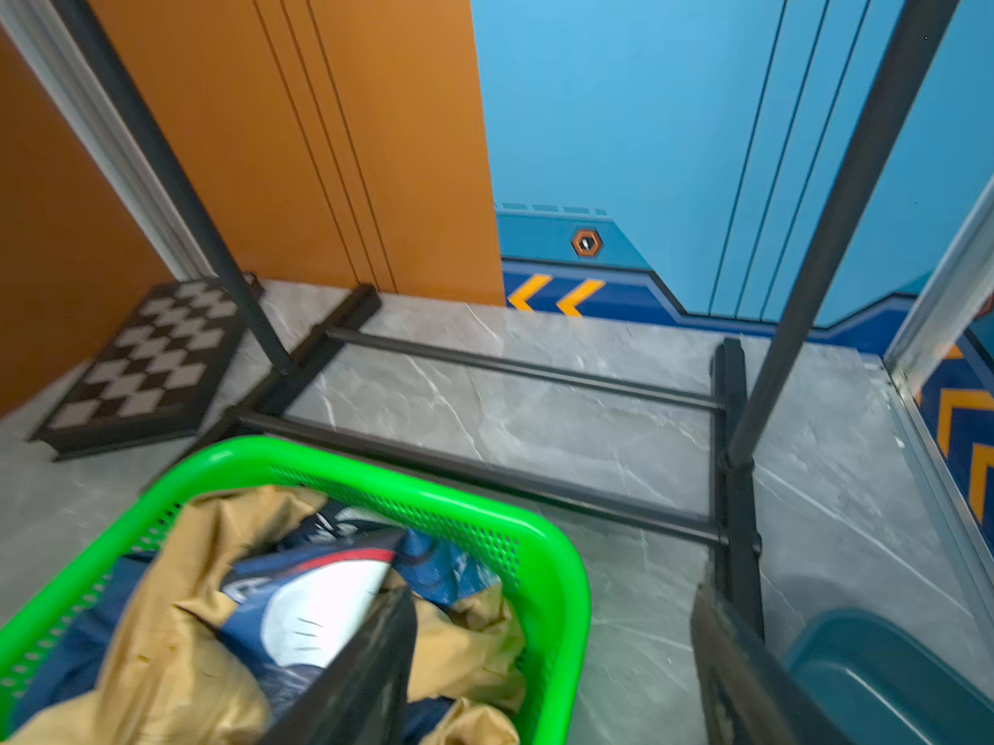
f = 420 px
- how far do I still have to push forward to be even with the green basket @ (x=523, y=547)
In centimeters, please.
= 17.3
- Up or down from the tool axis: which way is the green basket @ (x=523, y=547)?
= down
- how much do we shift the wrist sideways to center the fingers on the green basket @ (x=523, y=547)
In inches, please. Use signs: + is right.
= -1.0
